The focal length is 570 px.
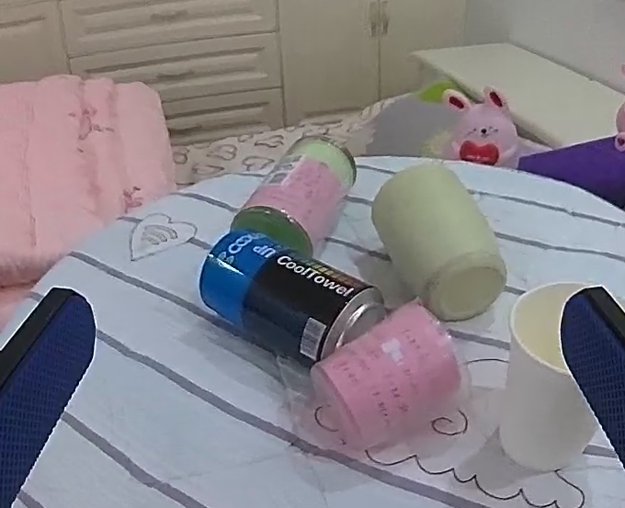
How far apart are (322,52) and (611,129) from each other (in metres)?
1.204

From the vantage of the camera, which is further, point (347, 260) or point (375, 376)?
point (347, 260)

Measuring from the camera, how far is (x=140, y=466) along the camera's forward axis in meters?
0.296

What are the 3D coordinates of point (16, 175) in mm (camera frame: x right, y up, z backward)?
(-565, 125, -970)

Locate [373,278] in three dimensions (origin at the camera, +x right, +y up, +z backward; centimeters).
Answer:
(4.6, -2.0, -43.4)

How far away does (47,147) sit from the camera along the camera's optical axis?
108.2 cm

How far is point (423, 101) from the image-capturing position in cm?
149.4

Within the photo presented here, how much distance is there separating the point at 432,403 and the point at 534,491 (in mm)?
76

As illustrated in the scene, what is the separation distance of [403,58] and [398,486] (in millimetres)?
2107

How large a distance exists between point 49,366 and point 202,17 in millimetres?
2008

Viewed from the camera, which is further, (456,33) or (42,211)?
(456,33)

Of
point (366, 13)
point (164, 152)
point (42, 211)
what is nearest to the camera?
point (42, 211)

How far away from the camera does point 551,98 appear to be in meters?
1.405

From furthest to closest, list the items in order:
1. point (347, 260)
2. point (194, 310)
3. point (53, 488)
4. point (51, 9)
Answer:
1. point (51, 9)
2. point (347, 260)
3. point (194, 310)
4. point (53, 488)

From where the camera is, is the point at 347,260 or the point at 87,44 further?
the point at 87,44

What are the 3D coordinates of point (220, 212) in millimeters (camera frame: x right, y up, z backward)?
(-85, 37, -519)

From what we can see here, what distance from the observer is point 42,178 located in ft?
3.211

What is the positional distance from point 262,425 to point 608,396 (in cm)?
25.7

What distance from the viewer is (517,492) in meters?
0.270

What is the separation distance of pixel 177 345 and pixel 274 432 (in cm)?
10.0

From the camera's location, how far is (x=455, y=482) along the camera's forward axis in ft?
0.919

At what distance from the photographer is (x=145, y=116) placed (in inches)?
54.65

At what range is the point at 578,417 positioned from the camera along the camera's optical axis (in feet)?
0.805
